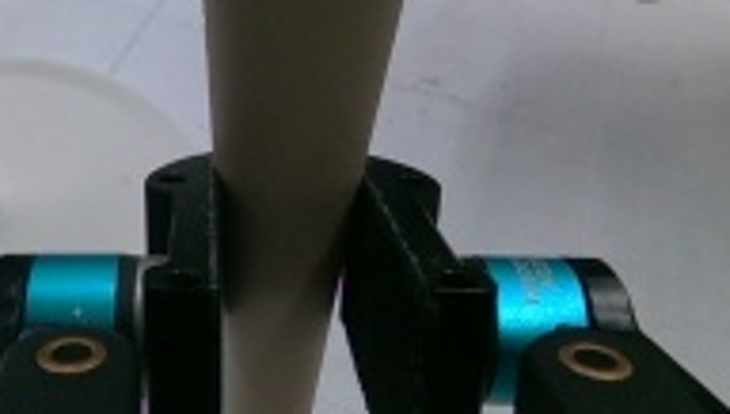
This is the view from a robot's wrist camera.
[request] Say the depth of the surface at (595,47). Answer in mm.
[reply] around 517 mm
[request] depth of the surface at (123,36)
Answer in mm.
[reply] around 452 mm
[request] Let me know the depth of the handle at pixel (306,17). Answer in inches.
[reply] around 3.0 in
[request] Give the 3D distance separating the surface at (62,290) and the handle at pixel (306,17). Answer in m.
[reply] around 0.035 m
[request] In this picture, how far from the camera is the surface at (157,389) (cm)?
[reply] around 7.4 cm
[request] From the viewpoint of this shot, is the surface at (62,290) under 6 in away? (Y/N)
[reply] Y
